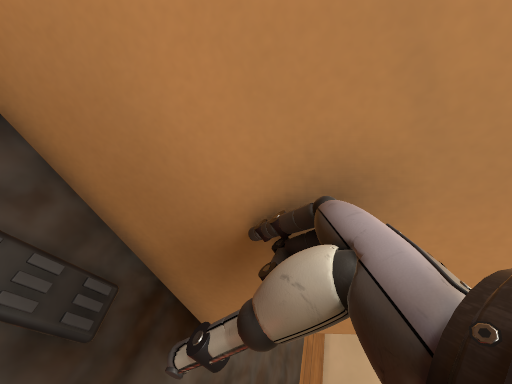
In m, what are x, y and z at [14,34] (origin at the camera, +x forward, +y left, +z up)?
(0.151, 0.154, 0.100)

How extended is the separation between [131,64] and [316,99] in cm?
11.0

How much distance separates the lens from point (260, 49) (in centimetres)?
11.8

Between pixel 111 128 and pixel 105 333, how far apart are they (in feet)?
0.62

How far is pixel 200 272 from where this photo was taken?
0.25m

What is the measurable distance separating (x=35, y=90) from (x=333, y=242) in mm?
226

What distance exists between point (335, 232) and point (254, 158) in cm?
8.0

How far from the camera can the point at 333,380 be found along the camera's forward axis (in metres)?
2.40

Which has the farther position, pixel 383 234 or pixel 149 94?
pixel 149 94

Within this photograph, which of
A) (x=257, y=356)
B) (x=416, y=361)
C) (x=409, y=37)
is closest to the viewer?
(x=416, y=361)

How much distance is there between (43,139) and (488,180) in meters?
0.31

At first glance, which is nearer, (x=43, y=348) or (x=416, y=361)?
(x=416, y=361)

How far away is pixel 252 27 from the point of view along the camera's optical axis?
114 mm

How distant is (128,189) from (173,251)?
0.250ft

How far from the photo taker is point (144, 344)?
250mm

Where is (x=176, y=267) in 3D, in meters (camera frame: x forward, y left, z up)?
(0.255, 0.086, -0.081)

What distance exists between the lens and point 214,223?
19.9 cm

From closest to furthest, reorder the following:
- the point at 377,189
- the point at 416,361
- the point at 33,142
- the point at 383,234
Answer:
the point at 416,361 < the point at 383,234 < the point at 377,189 < the point at 33,142

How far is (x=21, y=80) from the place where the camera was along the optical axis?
0.17 meters

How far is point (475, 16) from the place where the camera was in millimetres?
92

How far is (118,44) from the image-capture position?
5.36 inches

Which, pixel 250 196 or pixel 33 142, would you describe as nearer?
pixel 250 196

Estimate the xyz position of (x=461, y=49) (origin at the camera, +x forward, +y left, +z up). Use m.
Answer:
(0.098, -0.085, 0.059)
